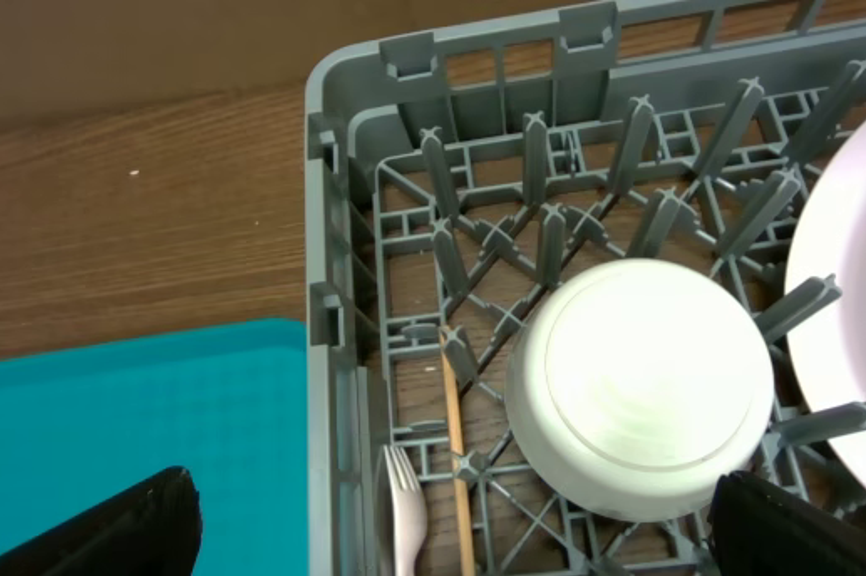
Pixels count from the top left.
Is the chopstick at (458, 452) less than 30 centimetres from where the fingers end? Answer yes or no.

Yes

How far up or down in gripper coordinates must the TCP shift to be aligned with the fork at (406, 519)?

Down 13.4 centimetres

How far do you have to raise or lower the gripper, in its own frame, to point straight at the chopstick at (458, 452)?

Down 12.2 centimetres

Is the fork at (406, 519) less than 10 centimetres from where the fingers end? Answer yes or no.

No

